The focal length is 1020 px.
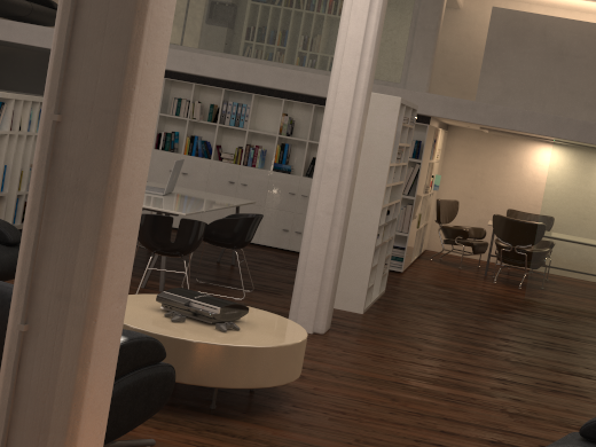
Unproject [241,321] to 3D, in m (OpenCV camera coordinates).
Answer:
(-0.44, 0.78, 8.20)

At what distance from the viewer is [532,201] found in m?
20.4

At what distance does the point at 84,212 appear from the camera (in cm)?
462

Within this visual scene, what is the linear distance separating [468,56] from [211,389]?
45.3ft

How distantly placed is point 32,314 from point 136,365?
1552 millimetres

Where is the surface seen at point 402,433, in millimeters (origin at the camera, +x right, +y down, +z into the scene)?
(808, 1615, 7817)

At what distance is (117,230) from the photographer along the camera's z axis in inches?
185

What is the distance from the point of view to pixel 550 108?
16948 millimetres

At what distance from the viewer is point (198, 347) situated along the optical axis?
24.0 feet

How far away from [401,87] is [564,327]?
5.20 metres

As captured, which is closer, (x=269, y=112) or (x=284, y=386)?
(x=284, y=386)

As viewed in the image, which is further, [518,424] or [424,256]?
[424,256]

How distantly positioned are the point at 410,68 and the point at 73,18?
41.8 ft

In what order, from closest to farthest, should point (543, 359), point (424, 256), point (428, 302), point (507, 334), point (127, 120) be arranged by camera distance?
point (127, 120)
point (543, 359)
point (507, 334)
point (428, 302)
point (424, 256)

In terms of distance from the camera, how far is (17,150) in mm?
13747

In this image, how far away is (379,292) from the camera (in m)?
14.1

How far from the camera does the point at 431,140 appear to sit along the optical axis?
17.3 m

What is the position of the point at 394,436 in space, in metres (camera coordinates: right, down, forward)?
(0.74, 1.61, 7.73)

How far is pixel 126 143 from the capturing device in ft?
15.1

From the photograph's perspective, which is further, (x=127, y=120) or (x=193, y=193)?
(x=193, y=193)

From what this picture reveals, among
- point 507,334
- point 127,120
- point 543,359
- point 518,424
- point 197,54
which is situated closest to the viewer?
point 127,120

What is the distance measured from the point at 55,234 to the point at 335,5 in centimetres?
1325

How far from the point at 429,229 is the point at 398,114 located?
27.9 ft
